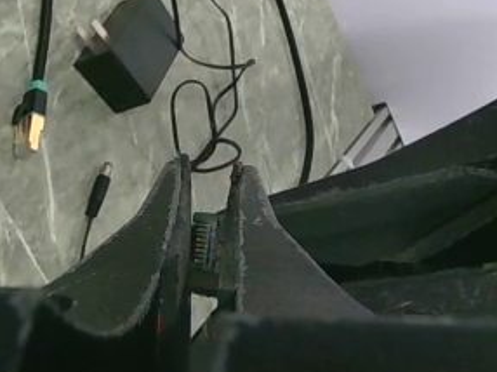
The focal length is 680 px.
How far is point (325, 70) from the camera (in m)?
0.73
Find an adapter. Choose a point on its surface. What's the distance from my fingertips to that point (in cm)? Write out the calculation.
Where the fingertips would meet: at (219, 177), depth ≈ 14.9 cm
Adapter: at (127, 56), depth ≈ 41.1 cm
Forward = object depth − fingertip depth = 41.1 − 14.9 = 26.2 cm
Right of the fingertips ≈ -6.5 cm
Down from the fingertips ≈ -4.2 cm
Distance = √(forward² + right² + down²) = √(26.2² + (-6.5)² + (-4.2)²) = 27.3 cm
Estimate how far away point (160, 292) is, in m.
0.08
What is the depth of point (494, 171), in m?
0.16
